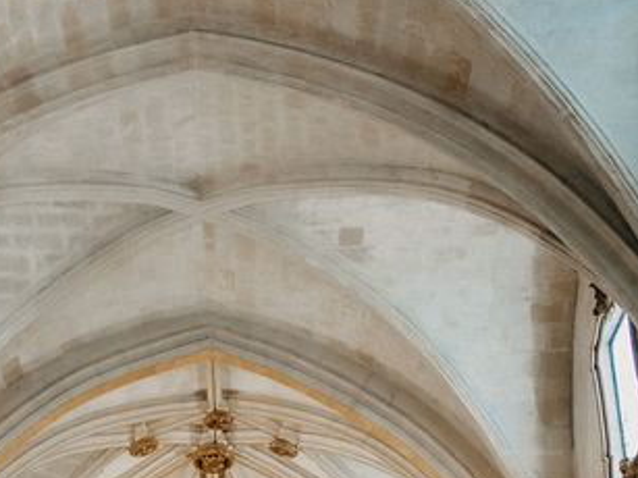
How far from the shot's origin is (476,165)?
56.2 feet

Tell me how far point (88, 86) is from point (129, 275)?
15.0 ft

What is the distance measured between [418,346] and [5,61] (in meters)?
6.44

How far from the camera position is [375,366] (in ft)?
73.3

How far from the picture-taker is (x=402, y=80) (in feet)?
56.5

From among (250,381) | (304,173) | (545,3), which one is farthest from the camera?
(250,381)

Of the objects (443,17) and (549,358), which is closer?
(443,17)

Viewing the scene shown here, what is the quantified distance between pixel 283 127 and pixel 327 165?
582mm

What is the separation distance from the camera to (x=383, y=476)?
25507 mm

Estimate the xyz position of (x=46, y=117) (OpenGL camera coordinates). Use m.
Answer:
(-2.51, 1.12, -17.29)

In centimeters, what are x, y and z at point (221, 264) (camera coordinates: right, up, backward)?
(-112, -30, -2169)

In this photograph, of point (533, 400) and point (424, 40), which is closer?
point (424, 40)

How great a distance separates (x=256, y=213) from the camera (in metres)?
20.5

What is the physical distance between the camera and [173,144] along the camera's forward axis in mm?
19415

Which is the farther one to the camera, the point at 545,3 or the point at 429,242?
the point at 429,242

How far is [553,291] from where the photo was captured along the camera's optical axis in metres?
21.1

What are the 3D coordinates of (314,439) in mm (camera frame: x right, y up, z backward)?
(-54, -2635, -24746)

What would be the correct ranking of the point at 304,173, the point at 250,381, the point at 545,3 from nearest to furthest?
the point at 545,3 → the point at 304,173 → the point at 250,381

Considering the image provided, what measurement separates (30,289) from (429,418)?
16.3ft

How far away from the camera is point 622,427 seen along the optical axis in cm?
1952

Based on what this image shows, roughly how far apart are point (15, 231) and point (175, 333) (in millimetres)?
2954

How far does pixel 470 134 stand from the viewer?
17.1 meters

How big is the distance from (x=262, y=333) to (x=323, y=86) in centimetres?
577
